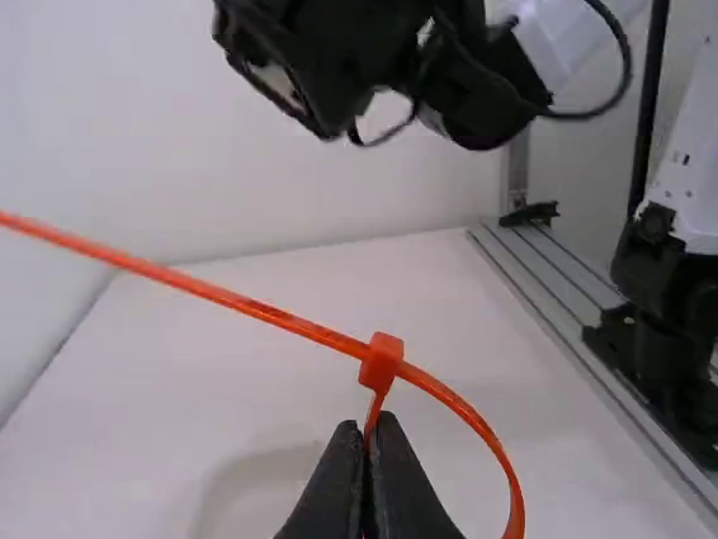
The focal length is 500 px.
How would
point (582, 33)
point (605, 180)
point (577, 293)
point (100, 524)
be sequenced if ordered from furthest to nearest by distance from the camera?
point (605, 180), point (577, 293), point (100, 524), point (582, 33)

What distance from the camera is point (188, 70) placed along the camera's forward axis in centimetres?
81.3

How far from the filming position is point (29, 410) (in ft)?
1.964

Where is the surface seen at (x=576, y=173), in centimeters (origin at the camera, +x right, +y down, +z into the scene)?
(39.6, -17.6, 89.1)

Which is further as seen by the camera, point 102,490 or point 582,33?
point 102,490

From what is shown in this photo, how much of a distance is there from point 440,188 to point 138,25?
0.579m

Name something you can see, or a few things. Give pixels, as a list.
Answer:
- orange cable tie (382, 363)

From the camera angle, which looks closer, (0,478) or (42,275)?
(0,478)

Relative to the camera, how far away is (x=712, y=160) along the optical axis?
0.360 metres

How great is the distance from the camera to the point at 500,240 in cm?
82.2

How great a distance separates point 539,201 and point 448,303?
32.5 cm

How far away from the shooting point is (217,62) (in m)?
0.813

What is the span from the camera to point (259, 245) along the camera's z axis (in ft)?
3.146

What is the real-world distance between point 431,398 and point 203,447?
0.805 ft

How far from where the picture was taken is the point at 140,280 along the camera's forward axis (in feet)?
2.975

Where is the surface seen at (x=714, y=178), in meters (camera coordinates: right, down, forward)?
(0.267, -0.069, 0.364)

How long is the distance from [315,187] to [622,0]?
2.180 ft

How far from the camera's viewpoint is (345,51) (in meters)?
0.211
